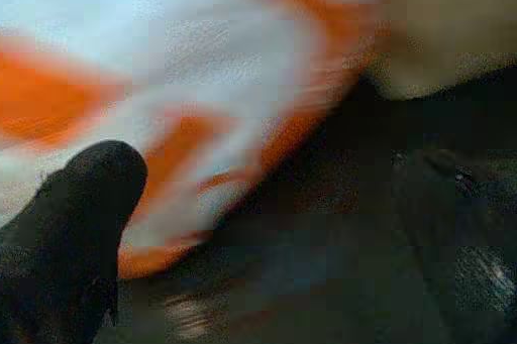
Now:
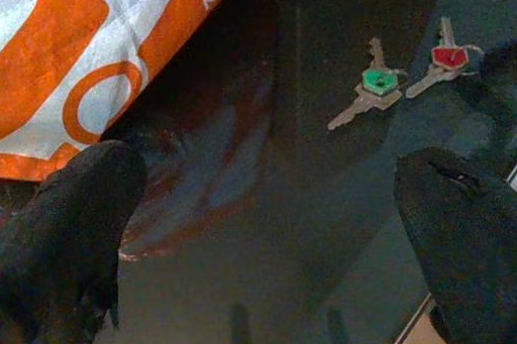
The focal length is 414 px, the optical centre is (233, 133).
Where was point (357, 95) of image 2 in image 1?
hidden
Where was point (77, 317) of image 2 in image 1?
on the gripper
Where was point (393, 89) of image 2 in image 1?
hidden
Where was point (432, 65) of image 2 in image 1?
out of view
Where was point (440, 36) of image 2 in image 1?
out of view
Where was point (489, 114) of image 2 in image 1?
out of view
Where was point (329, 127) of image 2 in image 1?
hidden
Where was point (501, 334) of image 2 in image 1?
on the gripper
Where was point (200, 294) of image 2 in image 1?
out of view
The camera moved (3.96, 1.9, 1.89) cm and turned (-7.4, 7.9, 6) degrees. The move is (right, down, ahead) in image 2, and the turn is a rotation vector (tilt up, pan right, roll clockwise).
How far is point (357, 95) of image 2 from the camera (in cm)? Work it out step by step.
In image 1: hidden, so can't triangulate
Depth by eye ~ 26.7 cm
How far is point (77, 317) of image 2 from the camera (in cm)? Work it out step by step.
In image 1: it moves with the camera, so can't triangulate
Depth by eye ~ 6.8 cm
